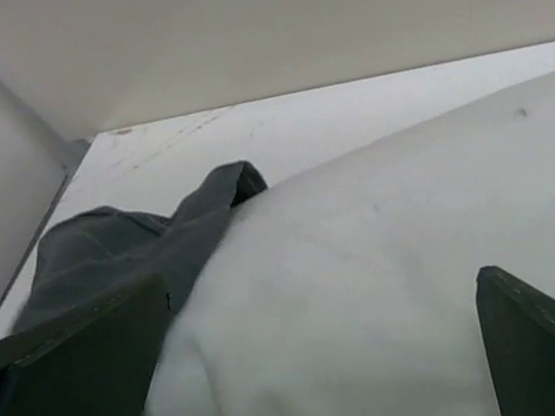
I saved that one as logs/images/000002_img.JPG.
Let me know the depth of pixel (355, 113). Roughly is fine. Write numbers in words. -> Fifty-nine centimetres.
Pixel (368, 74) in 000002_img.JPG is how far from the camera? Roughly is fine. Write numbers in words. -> Sixty-one centimetres.
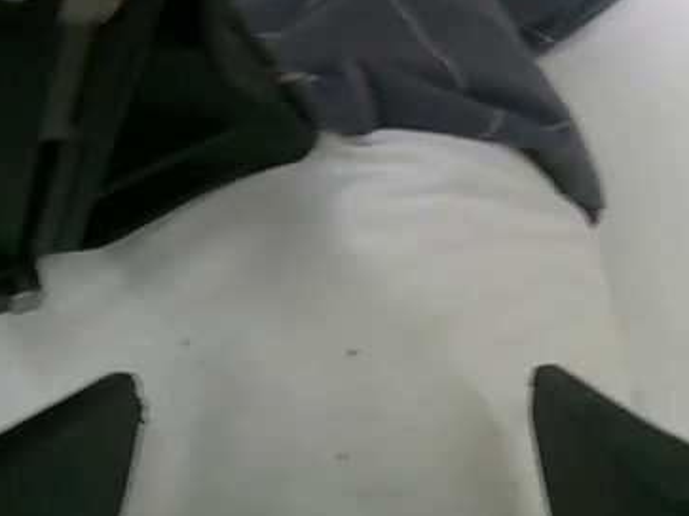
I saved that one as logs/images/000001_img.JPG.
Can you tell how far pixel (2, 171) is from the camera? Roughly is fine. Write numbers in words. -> Thirteen centimetres.
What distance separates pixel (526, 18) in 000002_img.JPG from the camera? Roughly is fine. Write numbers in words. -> Fifty centimetres.
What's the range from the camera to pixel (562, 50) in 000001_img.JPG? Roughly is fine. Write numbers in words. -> Forty-five centimetres.
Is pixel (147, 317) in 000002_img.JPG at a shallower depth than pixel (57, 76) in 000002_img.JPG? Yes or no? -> Yes.
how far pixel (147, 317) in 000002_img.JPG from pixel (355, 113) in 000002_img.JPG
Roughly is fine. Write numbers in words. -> Forty-eight centimetres.
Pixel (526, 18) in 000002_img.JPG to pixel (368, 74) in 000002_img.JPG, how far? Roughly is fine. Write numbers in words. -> Eighteen centimetres.
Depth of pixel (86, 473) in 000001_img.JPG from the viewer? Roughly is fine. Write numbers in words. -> Twelve centimetres.
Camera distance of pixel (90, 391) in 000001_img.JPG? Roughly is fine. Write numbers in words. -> Thirteen centimetres.
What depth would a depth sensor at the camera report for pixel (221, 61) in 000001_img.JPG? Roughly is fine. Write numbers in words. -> Sixteen centimetres.
